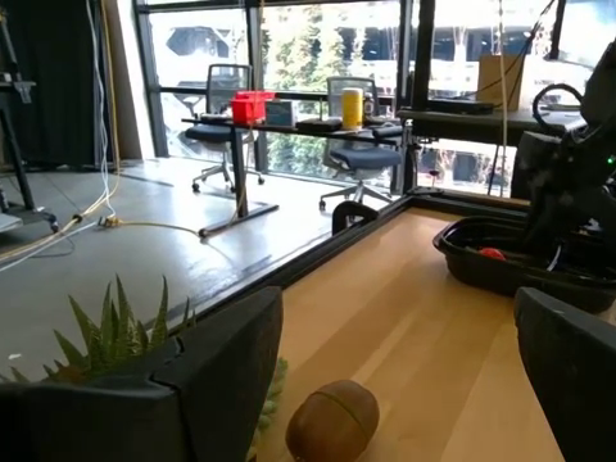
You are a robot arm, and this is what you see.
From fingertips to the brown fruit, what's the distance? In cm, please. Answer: 17.9
